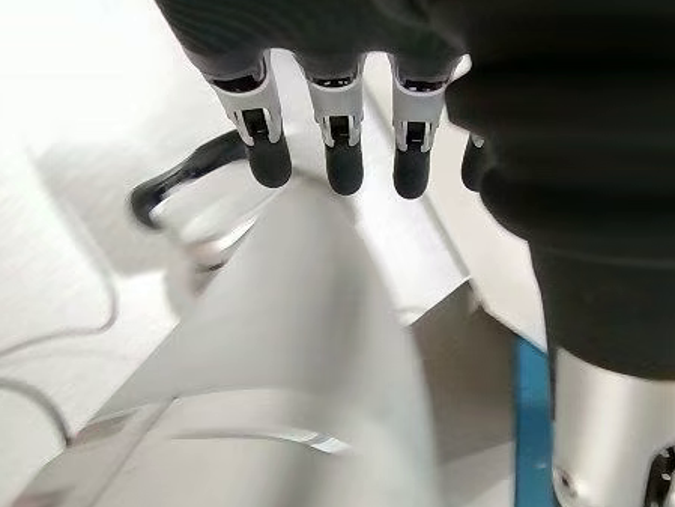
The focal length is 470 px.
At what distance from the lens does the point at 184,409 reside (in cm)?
12.1

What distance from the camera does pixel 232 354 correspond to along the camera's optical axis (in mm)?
139

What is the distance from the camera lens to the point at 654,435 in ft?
0.229

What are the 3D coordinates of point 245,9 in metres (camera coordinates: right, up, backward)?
(-0.015, 0.041, -0.084)

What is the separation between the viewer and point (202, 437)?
0.111 metres

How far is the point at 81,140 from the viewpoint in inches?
20.63

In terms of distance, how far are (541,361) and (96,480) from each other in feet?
1.588

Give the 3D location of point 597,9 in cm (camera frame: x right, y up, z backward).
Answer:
(2.6, 2.5, -4.8)

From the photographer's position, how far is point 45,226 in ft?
1.790

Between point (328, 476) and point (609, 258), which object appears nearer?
point (609, 258)

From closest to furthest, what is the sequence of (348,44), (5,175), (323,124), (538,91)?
(538,91), (348,44), (323,124), (5,175)

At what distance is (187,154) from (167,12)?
1.553 feet

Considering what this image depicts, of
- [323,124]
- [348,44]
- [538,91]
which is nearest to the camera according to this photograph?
[538,91]

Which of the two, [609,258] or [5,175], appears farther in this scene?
[5,175]

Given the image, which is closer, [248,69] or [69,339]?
[248,69]

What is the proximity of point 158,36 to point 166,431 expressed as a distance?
0.480 meters

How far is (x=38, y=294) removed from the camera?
0.564m

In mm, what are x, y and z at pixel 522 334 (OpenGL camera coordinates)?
(215, -95, -523)

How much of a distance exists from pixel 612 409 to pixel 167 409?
104 millimetres

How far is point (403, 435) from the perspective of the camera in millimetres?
131

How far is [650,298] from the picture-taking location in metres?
0.059

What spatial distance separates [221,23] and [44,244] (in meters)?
0.552

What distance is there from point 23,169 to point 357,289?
0.490m
